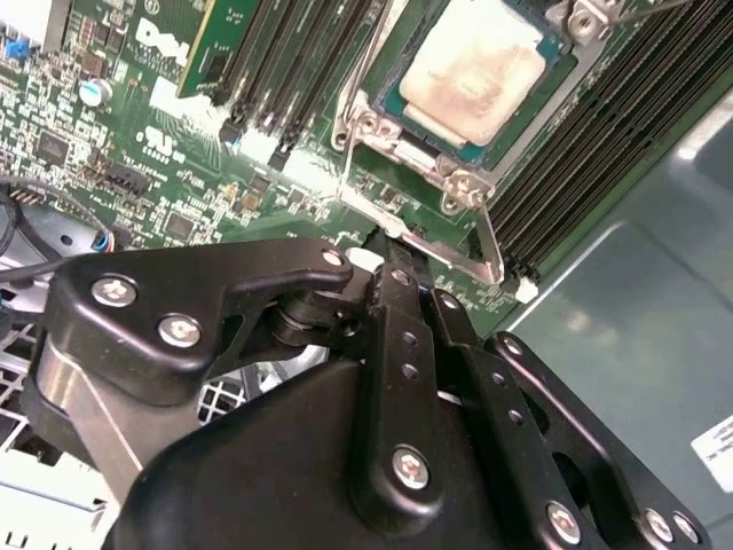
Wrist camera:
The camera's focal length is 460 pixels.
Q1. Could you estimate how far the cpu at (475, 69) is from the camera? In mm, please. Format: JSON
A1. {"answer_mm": 164}

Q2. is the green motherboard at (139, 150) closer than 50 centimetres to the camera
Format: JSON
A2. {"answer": true}

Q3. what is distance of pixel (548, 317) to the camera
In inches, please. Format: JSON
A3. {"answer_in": 8.3}

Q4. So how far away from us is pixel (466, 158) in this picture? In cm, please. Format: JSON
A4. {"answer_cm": 18.6}

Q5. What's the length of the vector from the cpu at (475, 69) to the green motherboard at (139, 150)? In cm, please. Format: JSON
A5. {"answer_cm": 13.9}

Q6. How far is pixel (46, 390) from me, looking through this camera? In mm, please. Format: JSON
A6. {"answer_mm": 71}

